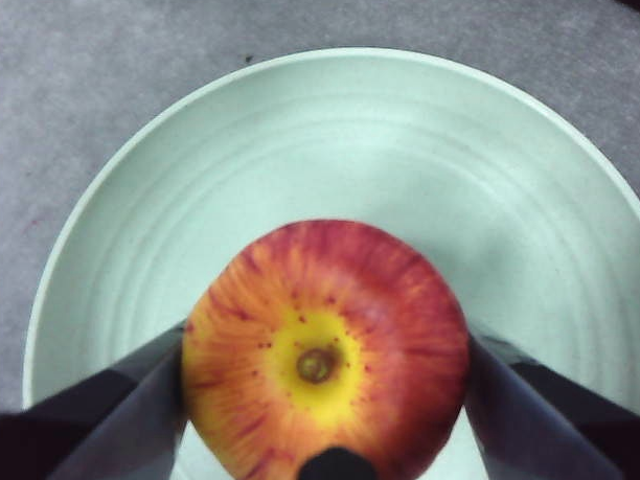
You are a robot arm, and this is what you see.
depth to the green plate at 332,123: 187 millimeters
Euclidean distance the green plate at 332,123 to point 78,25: 129 millimeters
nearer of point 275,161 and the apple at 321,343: the apple at 321,343
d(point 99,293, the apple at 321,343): 119 millimeters
